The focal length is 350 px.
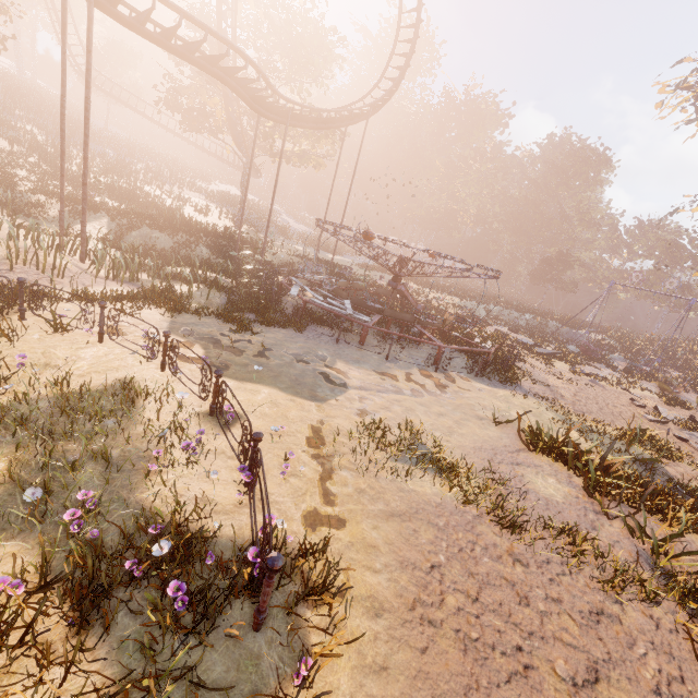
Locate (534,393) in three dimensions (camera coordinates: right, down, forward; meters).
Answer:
(7.22, 1.71, 13.55)

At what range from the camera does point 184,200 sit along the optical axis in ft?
107

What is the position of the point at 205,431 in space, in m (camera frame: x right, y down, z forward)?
(-2.58, 1.48, 6.28)

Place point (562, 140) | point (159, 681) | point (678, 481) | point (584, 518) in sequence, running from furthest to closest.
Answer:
point (562, 140) → point (678, 481) → point (584, 518) → point (159, 681)

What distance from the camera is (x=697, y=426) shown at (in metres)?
15.5

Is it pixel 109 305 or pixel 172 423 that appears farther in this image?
pixel 109 305

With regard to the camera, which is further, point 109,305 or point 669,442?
point 669,442

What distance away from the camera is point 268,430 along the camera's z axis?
6.86 m

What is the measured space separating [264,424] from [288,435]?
56 cm

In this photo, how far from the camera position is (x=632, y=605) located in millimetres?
5117

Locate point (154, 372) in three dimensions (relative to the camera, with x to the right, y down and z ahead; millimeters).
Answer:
(-4284, 516, 7680)

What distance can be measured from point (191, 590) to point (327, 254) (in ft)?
131

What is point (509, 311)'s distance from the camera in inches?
1448

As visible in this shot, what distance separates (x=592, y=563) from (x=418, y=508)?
2942mm

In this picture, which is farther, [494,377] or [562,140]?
[562,140]

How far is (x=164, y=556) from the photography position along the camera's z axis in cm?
370

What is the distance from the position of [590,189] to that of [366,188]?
3899 cm

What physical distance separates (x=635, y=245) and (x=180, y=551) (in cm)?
8217

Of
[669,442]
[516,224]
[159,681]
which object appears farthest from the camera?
[516,224]

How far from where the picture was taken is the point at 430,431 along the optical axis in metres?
8.68

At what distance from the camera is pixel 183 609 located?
3.35 metres

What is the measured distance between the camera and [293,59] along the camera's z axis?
28.7 metres

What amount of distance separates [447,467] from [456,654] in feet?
10.8
